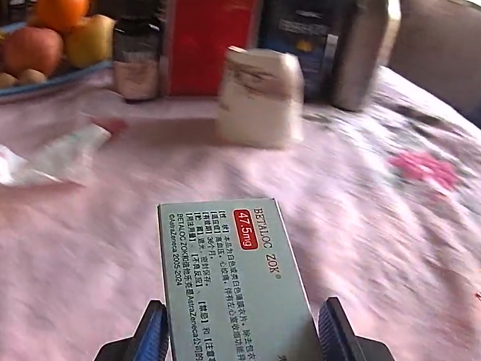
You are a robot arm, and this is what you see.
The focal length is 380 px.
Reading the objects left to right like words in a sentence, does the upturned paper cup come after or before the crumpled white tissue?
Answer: after
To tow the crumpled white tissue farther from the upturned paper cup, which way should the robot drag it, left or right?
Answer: left
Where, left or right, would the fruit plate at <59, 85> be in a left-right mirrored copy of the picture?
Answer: right
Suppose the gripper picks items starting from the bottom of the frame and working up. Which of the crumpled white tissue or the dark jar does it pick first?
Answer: the crumpled white tissue
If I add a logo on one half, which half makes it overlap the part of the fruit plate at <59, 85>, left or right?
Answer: left
